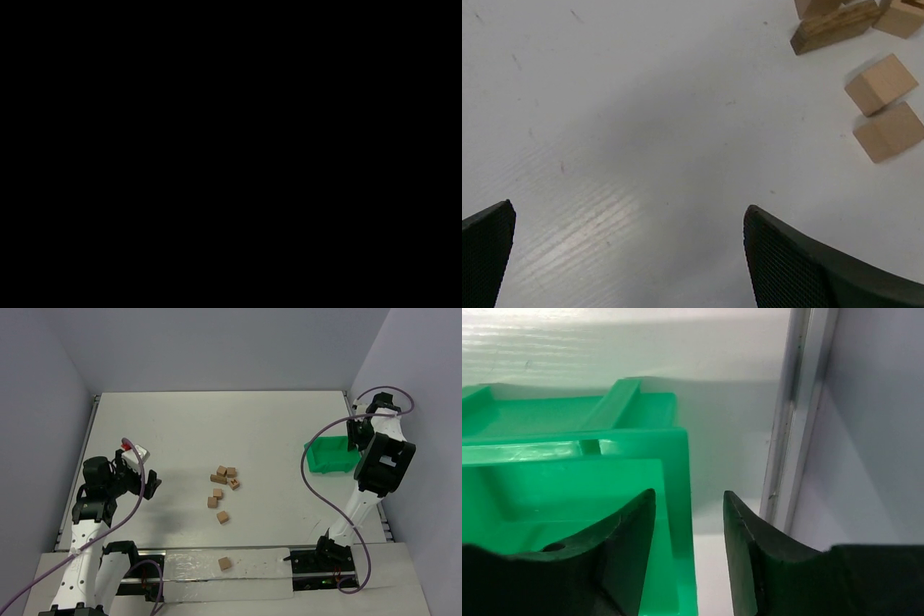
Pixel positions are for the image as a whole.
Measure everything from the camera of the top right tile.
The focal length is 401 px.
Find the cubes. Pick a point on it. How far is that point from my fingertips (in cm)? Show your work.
Where the fingertips would meet: at (626, 212), depth ≈ 14.9 cm
Cubes: at (880, 83), depth ≈ 28.4 cm
Ahead = object depth - fingertip depth = 28.4 - 14.9 = 13.5 cm
Right of the fingertips ≈ 17.7 cm
Down from the fingertips ≈ -7.6 cm
Total distance = √(ahead² + right² + down²) = √(13.5² + 17.7² + (-7.6)²) = 23.5 cm
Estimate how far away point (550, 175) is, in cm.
31.5
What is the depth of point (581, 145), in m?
0.318
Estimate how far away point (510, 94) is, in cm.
33.1
